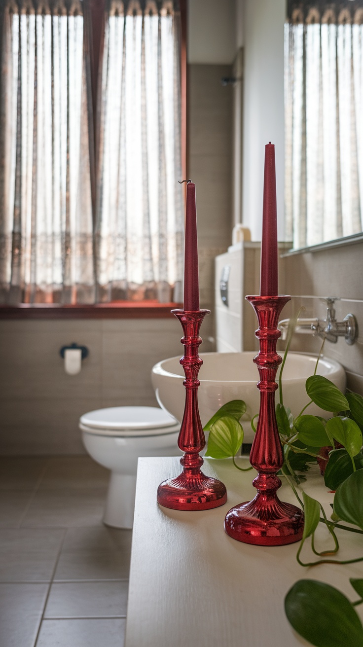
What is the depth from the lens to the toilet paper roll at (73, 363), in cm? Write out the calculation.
Edges: (72, 348), (72, 375)
Real span across the view ≈ 13.7 cm
Span in pixels = 375 - 348 = 27 px
Focal length ≈ 560 px
Depth = focal length * real span / span in pixels = 560 * 13.7 / 27 = 284.1 cm
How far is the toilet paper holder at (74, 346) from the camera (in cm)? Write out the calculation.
Edges: (59, 350), (88, 351)
Real span across the view ≈ 15.6 cm
Span in pixels = sqrt((88 - 59)^2 + (351 - 350)^2) = 29 px
Depth = focal length * real span / span in pixels = 560 * 15.6 / 29 = 301.2 cm
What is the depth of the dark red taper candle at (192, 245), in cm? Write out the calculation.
Edges: (191, 182), (191, 310)
Real span across the view ≈ 16.1 cm
Span in pixels = 310 - 182 = 128 px
Depth = focal length * real span / span in pixels = 560 * 16.1 / 128 = 70.4 cm
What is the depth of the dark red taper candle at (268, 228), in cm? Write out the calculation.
Edges: (269, 142), (269, 296)
Real span across the view ≈ 16.4 cm
Span in pixels = 296 - 142 = 154 px
Depth = focal length * real span / span in pixels = 560 * 16.4 / 154 = 59.6 cm
